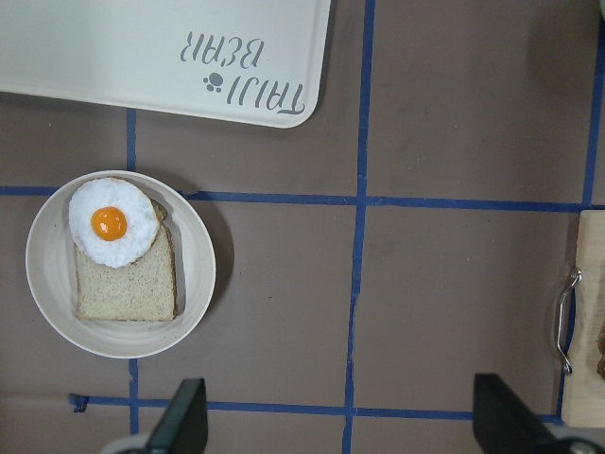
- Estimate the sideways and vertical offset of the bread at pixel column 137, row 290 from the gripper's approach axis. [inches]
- Left 7.4 inches, down 1.7 inches
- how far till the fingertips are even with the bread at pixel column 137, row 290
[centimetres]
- ~30.0 centimetres
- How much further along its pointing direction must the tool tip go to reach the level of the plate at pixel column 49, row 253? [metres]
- ~0.307 metres
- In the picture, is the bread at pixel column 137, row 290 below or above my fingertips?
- Above
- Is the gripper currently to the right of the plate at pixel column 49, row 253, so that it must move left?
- Yes
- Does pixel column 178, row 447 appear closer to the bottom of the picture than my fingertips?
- Yes
